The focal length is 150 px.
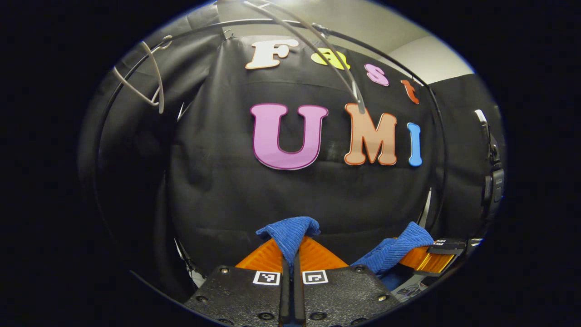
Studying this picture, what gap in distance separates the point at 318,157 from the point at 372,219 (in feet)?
1.329

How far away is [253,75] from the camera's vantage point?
0.499 m

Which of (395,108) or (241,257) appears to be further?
(395,108)

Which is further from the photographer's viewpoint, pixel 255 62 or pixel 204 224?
pixel 255 62

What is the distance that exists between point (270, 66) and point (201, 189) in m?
0.650

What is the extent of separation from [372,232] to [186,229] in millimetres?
806

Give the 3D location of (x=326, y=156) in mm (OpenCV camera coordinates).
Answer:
(129, -38, 519)

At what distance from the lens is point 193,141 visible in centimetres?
45.1

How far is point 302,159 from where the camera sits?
1.674 feet

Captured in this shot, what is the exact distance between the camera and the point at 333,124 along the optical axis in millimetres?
522

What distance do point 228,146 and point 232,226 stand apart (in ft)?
1.097

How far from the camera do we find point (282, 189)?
1.658 ft

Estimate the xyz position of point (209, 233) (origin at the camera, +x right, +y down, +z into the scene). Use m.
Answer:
(-0.314, 0.295, 0.431)

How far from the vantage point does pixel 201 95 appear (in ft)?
1.488

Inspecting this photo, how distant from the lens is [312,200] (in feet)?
1.685

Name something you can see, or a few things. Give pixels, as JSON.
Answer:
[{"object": "dark curved rail", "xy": [376, 47]}]

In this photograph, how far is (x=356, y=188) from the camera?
0.532 metres

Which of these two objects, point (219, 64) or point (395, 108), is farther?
point (395, 108)
